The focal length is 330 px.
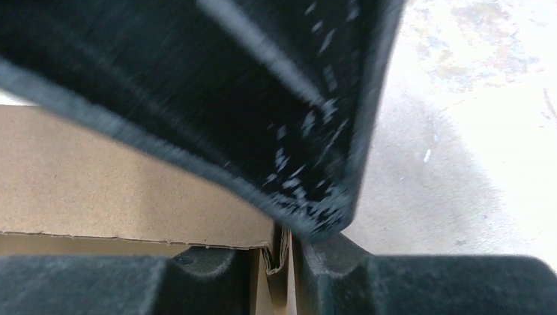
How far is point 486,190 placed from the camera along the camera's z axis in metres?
0.188

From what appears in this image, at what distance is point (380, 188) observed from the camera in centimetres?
19.1

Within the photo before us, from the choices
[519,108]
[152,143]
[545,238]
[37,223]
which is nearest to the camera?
[152,143]

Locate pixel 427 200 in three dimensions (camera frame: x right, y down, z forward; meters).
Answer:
(0.086, 0.025, 0.187)

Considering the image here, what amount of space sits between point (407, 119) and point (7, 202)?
20.2 cm

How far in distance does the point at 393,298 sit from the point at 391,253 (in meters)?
0.159

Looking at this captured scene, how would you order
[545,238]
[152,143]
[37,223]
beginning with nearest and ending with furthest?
[152,143] → [37,223] → [545,238]

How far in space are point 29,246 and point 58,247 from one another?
0.056 ft

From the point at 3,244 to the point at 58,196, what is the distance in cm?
13.2

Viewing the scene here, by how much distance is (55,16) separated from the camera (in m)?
0.042

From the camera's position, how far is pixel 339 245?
0.085 meters

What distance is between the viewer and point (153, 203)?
0.093m

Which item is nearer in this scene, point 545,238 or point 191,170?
point 191,170

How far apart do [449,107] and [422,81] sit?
0.98 inches

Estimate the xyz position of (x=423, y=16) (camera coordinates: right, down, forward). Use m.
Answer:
(0.107, -0.104, 0.240)

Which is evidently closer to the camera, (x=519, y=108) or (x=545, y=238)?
(x=545, y=238)

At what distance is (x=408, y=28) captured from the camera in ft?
0.778

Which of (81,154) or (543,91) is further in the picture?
(543,91)

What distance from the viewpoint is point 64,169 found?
0.325 ft

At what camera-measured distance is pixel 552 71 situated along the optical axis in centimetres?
21.8

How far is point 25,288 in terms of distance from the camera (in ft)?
0.104

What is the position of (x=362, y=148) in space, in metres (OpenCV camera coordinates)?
(0.016, -0.002, 0.062)

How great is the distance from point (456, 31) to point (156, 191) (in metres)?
0.238
